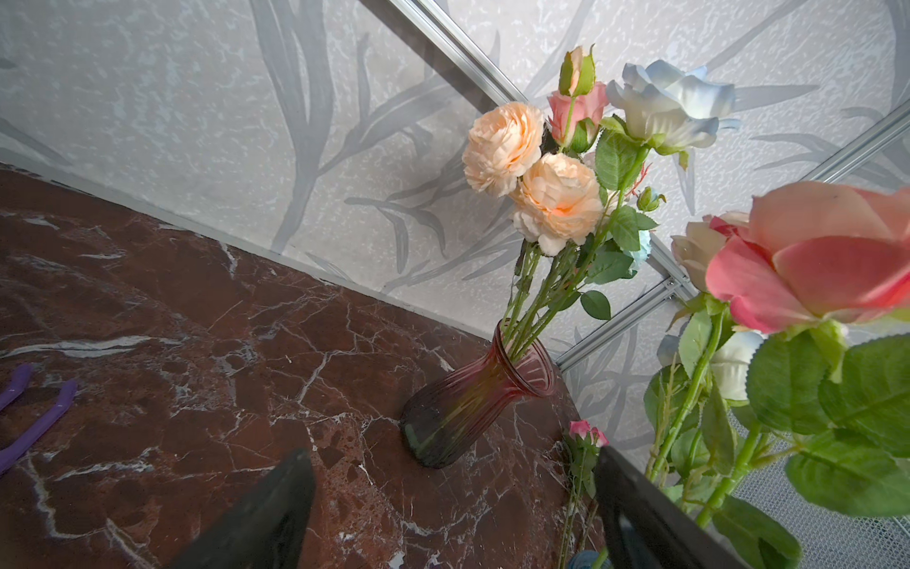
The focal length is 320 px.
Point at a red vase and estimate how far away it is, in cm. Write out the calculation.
Pixel: (473, 399)
Opposite edges: (404, 442), (543, 346)
Size in pixels = √((543 - 404)² + (442 - 346)²) = 169 px
Real size ≈ 22.7 cm
Distance = focal length × real size / size in pixels = 320 × 22.7 / 169 = 43.0 cm
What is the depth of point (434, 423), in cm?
42.5
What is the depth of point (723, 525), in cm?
16.5
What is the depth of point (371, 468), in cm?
40.2
